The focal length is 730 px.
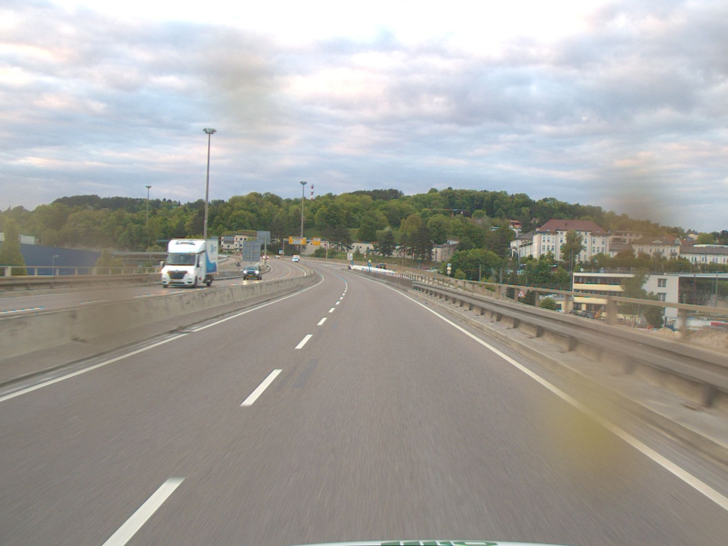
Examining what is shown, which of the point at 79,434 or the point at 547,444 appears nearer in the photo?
the point at 547,444

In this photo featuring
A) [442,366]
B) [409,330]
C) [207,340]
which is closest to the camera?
[442,366]

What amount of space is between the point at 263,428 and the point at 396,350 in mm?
7077

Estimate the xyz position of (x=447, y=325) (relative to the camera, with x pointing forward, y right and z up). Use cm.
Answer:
(2095, 239, -142)

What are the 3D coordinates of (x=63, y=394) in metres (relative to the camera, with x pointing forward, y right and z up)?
(9.24, -3.69, -1.43)

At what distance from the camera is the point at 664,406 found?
24.1 ft

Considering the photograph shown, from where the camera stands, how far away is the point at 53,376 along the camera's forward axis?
1068 centimetres

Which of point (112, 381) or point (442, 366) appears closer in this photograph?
point (112, 381)

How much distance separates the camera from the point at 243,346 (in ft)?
48.6

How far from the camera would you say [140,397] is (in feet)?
29.6

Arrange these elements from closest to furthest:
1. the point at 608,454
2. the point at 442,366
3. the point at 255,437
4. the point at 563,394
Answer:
the point at 608,454, the point at 255,437, the point at 563,394, the point at 442,366

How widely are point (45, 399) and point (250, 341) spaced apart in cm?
712

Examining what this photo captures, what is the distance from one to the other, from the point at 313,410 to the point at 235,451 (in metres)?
1.73

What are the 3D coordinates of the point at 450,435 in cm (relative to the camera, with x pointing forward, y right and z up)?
(692, 82, -146)

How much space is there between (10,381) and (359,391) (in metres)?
4.55

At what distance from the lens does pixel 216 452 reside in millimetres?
6347

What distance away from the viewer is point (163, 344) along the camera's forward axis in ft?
49.7

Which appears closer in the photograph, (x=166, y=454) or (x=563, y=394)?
(x=166, y=454)

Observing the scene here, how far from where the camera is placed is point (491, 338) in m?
16.9

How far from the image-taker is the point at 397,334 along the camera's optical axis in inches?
703

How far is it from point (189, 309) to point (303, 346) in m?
8.17

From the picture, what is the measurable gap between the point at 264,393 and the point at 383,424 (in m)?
2.39

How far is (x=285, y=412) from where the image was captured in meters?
8.00
